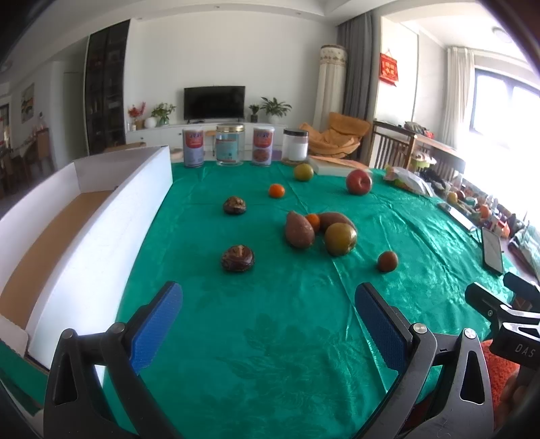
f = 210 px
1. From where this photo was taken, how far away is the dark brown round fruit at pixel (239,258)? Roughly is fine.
Approximately 25 centimetres.
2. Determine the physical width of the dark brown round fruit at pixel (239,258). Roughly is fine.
Approximately 4 centimetres.
